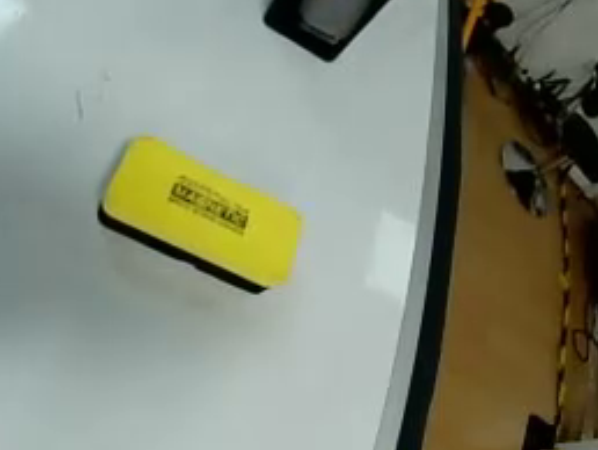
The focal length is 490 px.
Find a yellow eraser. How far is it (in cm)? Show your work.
Location: (165, 202)
Edge pixels: (114, 173), (290, 261)
Size in the image = √((290 − 114)² + (261 − 173)²) = 197 px
True size ≈ 10.8 cm
Distance from the camera = focal length × true size ÷ size in the image = 490 × 10.8 ÷ 197 = 26.9 cm
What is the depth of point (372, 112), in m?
0.394
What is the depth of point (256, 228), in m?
0.272
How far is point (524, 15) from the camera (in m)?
2.090
